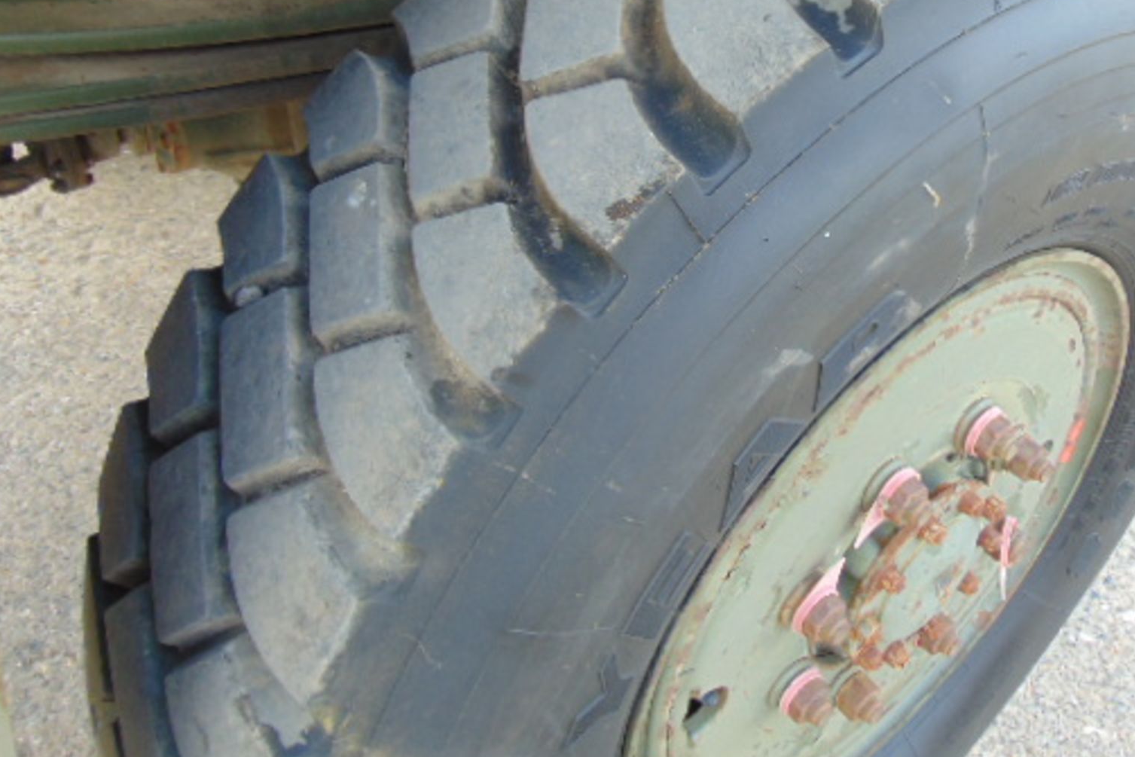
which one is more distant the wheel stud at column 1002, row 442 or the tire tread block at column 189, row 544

the wheel stud

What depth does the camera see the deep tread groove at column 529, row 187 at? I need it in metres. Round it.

approximately 0.91 metres

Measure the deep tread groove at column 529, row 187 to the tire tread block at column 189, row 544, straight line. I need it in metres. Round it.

approximately 0.24 metres

